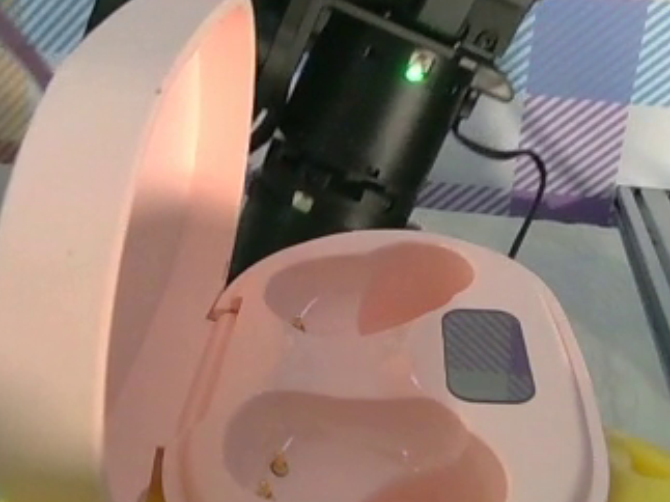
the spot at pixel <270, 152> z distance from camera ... 28.3cm
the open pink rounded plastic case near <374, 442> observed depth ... 7.4cm
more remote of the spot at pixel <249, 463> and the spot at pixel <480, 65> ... the spot at pixel <480, 65>
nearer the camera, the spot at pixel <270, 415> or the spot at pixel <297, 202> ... the spot at pixel <270, 415>
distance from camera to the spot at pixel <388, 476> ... 7.1cm
